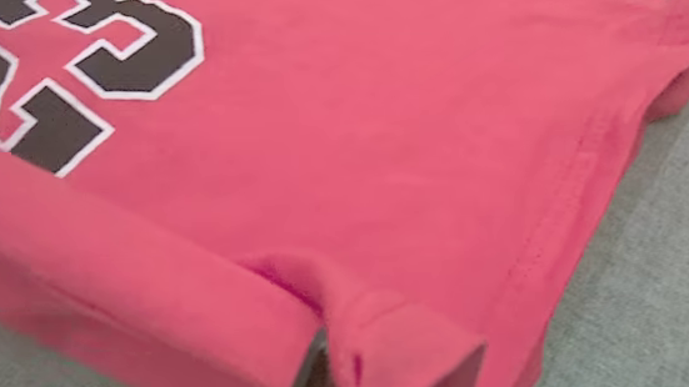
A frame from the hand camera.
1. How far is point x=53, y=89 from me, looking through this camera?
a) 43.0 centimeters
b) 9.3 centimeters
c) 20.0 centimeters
c
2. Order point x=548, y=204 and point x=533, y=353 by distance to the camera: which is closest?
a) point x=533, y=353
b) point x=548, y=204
a
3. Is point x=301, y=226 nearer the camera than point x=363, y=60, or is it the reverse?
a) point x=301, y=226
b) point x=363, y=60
a
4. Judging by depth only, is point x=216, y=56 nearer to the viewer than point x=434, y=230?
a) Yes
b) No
b
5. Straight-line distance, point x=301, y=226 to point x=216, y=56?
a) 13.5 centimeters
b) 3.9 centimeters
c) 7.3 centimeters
c
